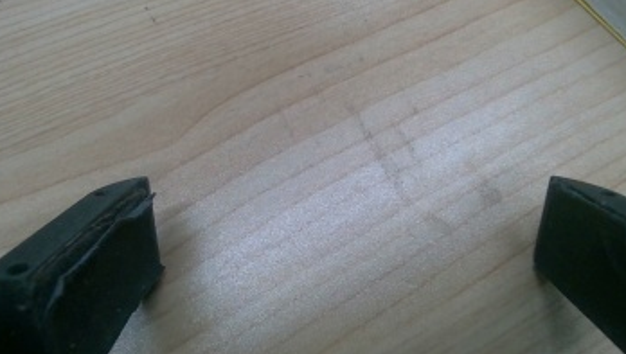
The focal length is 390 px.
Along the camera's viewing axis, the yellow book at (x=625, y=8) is 12.1 centimetres out.
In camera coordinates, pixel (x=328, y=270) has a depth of 9.8 centimetres.
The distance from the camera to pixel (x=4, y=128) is 11.0 centimetres.
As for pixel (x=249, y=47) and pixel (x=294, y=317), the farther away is pixel (x=249, y=47).
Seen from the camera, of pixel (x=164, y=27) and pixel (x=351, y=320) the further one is pixel (x=164, y=27).
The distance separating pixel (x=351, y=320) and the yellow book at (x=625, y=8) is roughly 12.6 centimetres.
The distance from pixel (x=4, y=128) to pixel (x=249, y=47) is 7.5 centimetres.
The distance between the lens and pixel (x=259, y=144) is 11.0 centimetres.
